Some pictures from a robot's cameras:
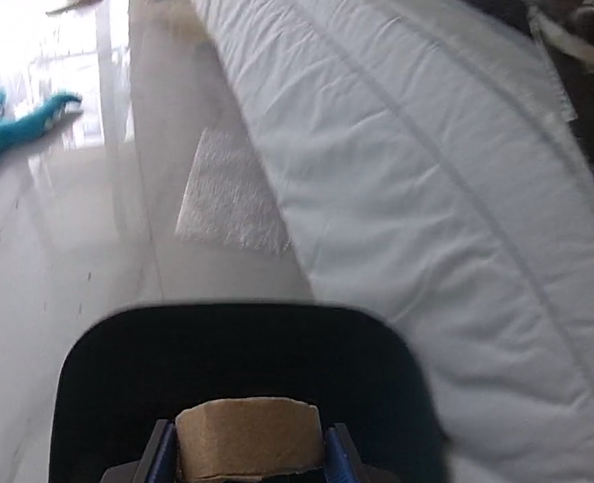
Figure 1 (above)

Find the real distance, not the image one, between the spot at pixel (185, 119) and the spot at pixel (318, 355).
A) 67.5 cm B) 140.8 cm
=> A
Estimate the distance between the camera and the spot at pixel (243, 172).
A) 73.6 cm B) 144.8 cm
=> A
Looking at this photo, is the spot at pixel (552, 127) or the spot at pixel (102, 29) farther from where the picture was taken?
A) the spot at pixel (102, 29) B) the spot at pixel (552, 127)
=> A
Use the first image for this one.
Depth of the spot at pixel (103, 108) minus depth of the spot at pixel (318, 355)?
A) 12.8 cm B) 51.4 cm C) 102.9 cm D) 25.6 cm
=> B
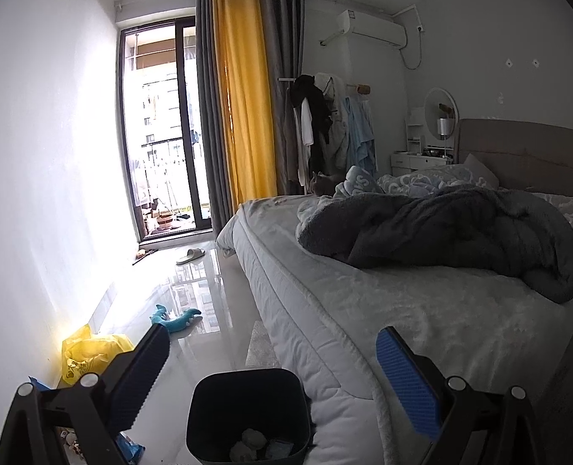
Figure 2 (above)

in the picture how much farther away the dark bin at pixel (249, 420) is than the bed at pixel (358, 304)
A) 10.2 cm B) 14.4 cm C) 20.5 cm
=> A
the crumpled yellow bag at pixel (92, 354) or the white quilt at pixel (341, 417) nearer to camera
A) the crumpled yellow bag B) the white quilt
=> B
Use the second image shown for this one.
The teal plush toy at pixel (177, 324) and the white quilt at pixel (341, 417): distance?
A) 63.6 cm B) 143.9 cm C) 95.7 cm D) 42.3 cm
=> C
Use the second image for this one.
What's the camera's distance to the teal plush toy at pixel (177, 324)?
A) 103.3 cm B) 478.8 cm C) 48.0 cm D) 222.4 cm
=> A
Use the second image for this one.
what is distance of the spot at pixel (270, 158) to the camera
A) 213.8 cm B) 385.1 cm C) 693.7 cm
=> A
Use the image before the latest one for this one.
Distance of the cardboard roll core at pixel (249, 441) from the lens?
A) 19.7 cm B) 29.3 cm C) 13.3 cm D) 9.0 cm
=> D
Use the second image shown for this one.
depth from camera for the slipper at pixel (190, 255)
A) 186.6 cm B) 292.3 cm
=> A
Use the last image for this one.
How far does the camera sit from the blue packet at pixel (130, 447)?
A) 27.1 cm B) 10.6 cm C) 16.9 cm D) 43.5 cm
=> D
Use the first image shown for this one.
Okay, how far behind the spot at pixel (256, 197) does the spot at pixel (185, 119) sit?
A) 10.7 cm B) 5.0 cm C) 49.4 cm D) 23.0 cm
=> A
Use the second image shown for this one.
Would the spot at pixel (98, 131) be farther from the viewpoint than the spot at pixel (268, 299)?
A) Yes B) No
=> A
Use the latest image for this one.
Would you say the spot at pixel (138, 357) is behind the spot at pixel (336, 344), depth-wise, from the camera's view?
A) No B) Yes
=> A
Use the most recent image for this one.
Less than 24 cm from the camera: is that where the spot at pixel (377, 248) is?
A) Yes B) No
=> B
